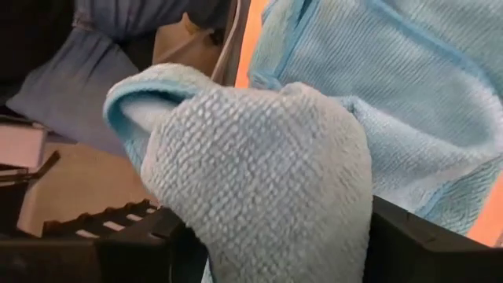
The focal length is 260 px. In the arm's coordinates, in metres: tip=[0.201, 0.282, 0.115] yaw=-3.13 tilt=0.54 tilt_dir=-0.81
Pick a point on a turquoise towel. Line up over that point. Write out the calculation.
Turquoise towel: at (315, 235)
Going straight down, the gripper lands at: (278, 186)
Offset right in the picture ≈ 0.021 m
Offset up in the picture ≈ -0.008 m
Picture right, in the arm's axes = (cos(yaw), sin(yaw)) = (cos(-3.13), sin(-3.13)) = (-1.000, -0.012)
Picture up, in the arm's axes = (-sin(yaw), cos(yaw)) = (0.012, -1.000)
Move = offset right × picture right + offset up × picture up = 0.021 × (-1.000, -0.012) + (-0.008) × (0.012, -1.000) = (-0.021, 0.008) m
Target = tip + move = (0.201, 0.282) + (-0.021, 0.008) = (0.180, 0.290) m
Length of the move = √((-0.021)² + 0.008²) = 0.022 m
Lined up before the move (within 0.02 m)? 0.022 ≥ 0.02, so no
